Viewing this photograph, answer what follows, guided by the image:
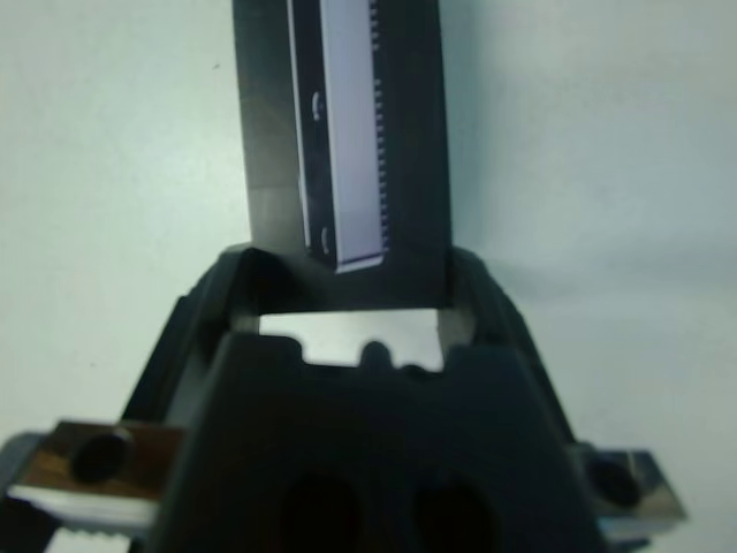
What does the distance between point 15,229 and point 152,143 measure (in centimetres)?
10.6

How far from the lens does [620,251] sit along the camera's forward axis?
129 millimetres

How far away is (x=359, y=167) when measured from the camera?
9.8 centimetres

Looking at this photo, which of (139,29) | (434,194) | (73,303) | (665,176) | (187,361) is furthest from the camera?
(73,303)

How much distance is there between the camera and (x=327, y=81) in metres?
0.10

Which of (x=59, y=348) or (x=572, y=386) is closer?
(x=572, y=386)

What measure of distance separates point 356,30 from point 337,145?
0.100 feet

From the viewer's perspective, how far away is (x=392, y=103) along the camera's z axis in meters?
0.10

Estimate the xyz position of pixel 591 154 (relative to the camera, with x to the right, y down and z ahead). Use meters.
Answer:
(0.090, -0.046, 0.126)

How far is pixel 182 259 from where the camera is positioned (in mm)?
170

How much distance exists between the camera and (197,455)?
0.04m

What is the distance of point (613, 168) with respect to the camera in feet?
0.41

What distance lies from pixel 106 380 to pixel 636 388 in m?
0.26

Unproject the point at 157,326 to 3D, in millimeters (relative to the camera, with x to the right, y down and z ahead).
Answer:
(-102, 25, 179)

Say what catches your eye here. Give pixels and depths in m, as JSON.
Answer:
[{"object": "lid", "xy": [344, 127], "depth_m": 0.096}]

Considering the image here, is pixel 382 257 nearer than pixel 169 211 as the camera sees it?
Yes

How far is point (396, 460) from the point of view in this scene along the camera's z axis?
4.4 cm

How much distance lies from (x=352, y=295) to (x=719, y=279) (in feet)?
0.46
